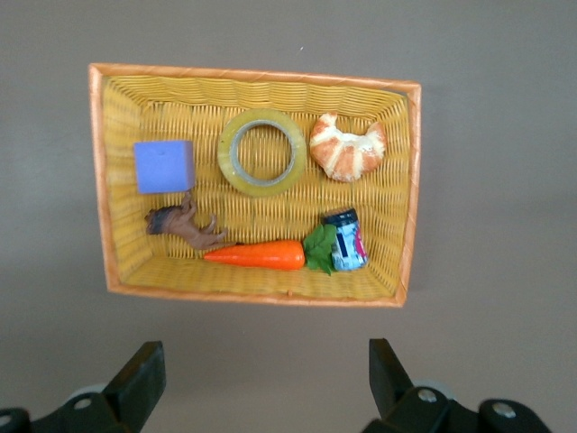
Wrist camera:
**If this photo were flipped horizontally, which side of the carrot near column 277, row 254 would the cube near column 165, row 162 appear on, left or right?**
right

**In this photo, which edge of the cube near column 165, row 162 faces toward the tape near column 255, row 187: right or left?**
right

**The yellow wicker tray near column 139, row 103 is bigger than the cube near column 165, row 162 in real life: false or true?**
true

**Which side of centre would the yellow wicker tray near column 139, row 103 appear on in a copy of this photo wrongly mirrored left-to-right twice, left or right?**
left

